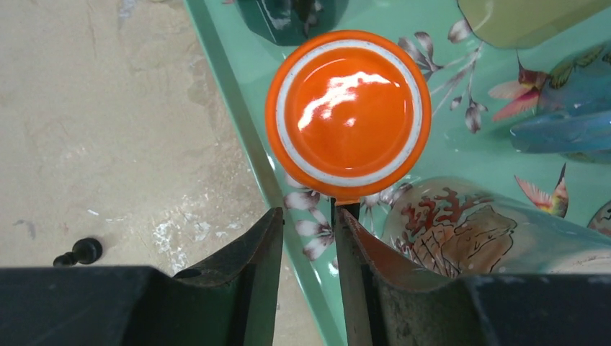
> If a laser pointer held at the mug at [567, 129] put its dot on the orange cup, in which direction across the image was it shining, right or left?
left
> Suppose someone at the camera is told the orange cup is leftward of the mug. Were they told the truth?
yes
> If the arm reached for the image centre instead of the green tray at [476, 156], which way would it need to shift to reach the green tray at [476, 156], right or left?
right
